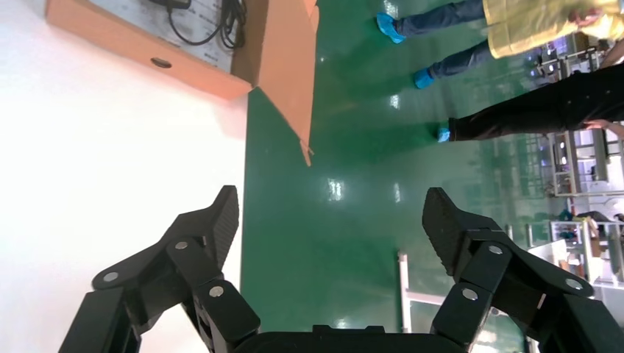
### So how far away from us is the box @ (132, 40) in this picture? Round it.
10 in

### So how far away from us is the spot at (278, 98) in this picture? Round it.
14 in

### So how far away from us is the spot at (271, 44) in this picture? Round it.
14 in

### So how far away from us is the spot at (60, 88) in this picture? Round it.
10 in

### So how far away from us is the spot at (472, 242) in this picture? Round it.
4 in

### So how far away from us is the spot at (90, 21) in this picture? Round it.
10 in

